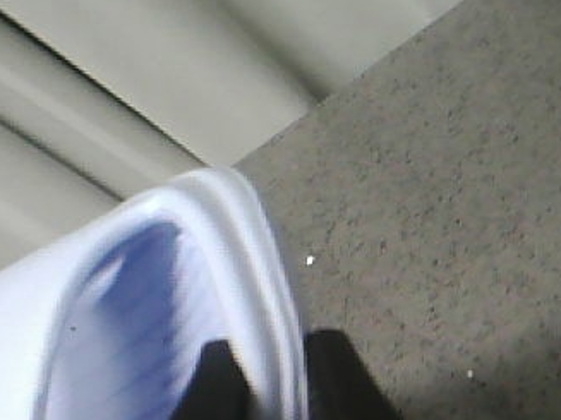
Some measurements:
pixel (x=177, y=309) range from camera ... 152 millimetres.
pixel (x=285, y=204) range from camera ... 544 millimetres.
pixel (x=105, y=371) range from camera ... 157 millimetres.
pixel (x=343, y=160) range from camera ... 526 millimetres.
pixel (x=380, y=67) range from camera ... 559 millimetres.
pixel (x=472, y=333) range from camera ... 377 millimetres.
